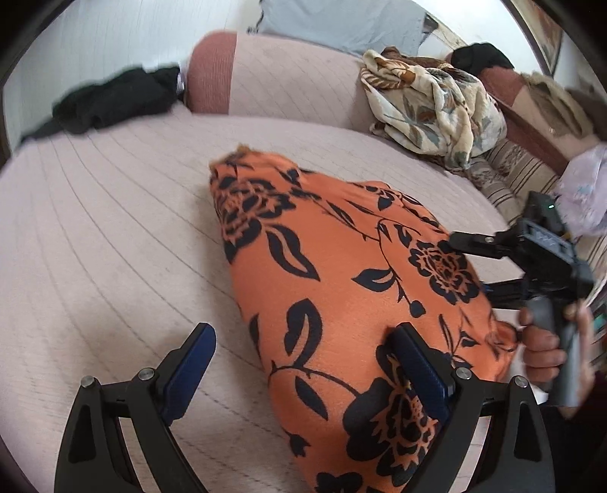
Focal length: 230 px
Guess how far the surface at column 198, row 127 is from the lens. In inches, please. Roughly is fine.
13 inches.

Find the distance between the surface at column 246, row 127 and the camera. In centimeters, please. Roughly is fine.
38 centimeters.

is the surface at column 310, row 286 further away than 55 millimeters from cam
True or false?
True.

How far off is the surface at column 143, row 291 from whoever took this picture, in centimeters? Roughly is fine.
14 centimeters.

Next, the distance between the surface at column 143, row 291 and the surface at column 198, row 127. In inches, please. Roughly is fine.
13 inches.

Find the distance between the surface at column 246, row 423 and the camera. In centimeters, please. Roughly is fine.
11 centimeters.

